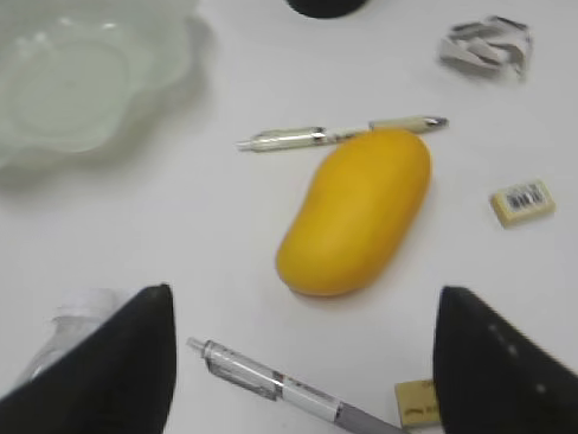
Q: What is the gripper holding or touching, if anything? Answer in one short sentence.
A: The gripper does not appear to be holding anything.
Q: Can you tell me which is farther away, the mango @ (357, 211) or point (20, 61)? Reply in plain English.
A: Point (20, 61) is more distant.
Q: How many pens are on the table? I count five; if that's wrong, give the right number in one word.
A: Two
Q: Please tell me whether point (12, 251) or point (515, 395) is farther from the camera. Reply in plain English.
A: Point (12, 251) is further.
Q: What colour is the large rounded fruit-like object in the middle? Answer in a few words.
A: Yellow-orange
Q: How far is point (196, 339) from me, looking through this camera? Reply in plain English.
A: 352 millimetres from the camera.
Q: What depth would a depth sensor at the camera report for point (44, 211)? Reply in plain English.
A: That's 401 millimetres.
